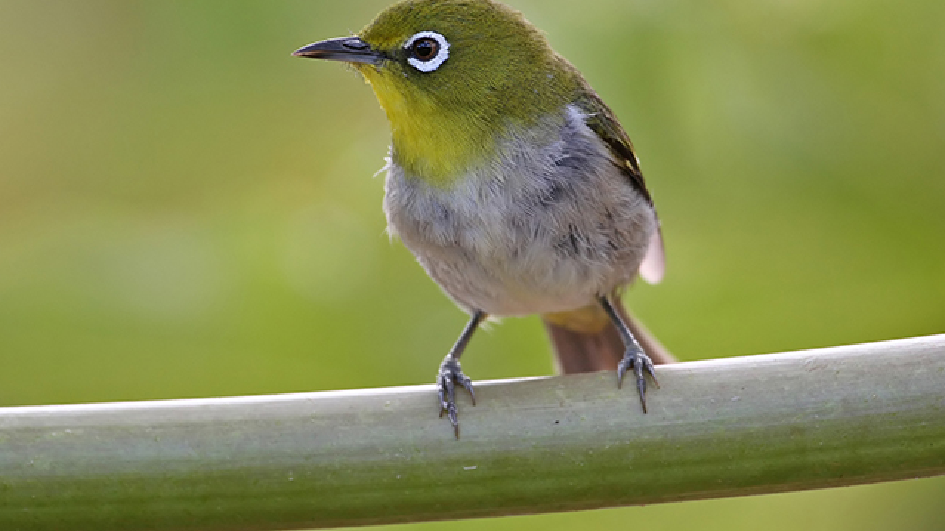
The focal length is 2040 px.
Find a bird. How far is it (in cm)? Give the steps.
Position in the image: (509, 182)
Edge pixels: (404, 0), (644, 408)
Apparent span = sqrt((644 - 404)^2 + (408 - 0)^2) = 473 px
Actual span: about 6.9 cm
Depth = focal length * actual span / apparent span = 2040 * 6.9 / 473 = 29.8 cm
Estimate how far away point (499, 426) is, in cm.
21.1
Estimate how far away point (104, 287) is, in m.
0.260
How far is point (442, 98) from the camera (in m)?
0.298
